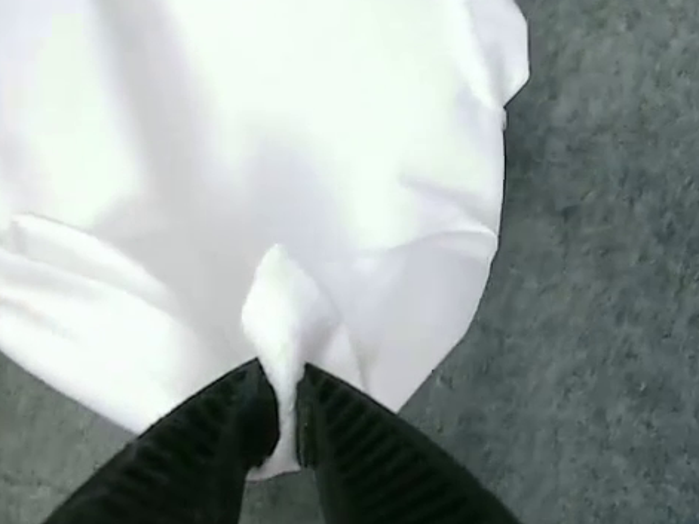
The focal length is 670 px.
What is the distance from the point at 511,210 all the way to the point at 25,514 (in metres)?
0.223

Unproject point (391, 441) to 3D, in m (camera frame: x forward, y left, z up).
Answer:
(0.106, -0.006, -0.028)

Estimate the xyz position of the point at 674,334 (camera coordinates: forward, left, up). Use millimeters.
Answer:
(276, -130, -29)

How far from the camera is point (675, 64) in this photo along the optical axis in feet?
0.863

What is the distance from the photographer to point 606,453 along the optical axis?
279 millimetres

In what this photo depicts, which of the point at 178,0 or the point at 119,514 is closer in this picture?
the point at 119,514

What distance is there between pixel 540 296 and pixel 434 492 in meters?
0.187

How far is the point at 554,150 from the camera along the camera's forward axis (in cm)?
26.2

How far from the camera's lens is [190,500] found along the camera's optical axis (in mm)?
90

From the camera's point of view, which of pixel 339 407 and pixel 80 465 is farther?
pixel 80 465

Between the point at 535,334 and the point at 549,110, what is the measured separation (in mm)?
87

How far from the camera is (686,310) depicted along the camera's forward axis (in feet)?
0.902

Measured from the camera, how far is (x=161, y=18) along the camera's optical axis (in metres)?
0.218

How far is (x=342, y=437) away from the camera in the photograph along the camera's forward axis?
4.25 inches

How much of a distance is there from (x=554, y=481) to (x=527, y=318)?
0.069 metres

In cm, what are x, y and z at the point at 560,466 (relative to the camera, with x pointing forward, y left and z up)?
(27.8, -8.6, -8.3)

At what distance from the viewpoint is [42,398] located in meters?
0.255

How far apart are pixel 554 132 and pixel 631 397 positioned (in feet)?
0.364

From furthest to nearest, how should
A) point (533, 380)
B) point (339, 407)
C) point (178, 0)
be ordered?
1. point (533, 380)
2. point (178, 0)
3. point (339, 407)

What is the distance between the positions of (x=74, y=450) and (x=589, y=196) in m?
0.223

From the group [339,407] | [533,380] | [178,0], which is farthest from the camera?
[533,380]

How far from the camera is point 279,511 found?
268mm
